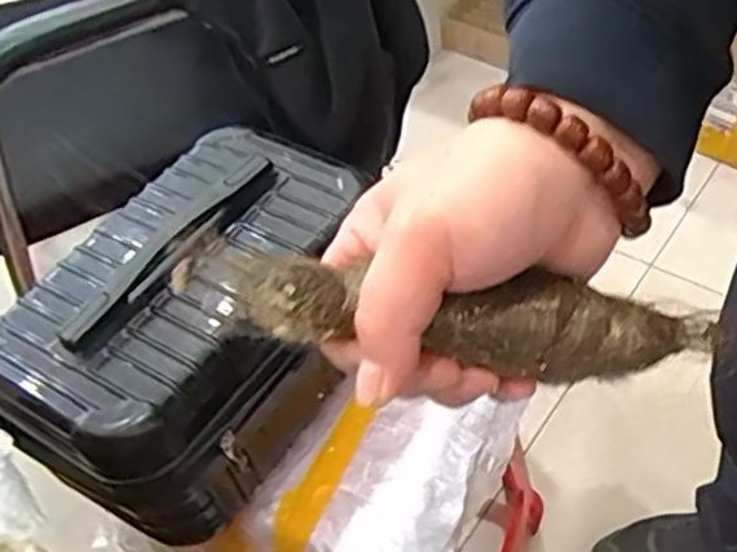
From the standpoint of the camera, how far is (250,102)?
1.172 meters

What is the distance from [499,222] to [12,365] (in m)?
0.481

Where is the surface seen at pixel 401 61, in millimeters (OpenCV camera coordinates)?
(50, -301, 1179)

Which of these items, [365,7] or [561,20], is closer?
[561,20]

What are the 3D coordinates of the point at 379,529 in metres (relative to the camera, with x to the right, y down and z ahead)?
(0.010, 0.221, 0.708)

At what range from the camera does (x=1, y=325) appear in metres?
0.664

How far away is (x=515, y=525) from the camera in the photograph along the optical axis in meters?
1.067

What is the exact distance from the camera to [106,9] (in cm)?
93.8

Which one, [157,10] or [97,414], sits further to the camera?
[157,10]

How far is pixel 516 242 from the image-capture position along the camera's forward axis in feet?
0.914

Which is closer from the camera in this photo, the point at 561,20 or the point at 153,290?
the point at 561,20

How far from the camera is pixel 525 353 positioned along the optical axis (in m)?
0.298

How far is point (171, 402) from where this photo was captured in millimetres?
597

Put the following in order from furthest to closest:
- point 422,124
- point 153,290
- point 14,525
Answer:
1. point 422,124
2. point 153,290
3. point 14,525

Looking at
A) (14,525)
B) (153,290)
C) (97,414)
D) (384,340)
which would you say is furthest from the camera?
(153,290)

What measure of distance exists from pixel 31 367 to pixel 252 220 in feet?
0.653

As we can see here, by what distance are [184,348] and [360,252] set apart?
33.1 centimetres

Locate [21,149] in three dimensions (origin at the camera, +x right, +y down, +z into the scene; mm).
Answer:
(-394, -144, 1011)

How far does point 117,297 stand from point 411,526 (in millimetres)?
310

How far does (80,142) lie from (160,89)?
0.117 m

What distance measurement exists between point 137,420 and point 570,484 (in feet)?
2.562

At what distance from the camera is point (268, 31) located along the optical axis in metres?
0.980

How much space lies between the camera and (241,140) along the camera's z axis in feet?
2.472
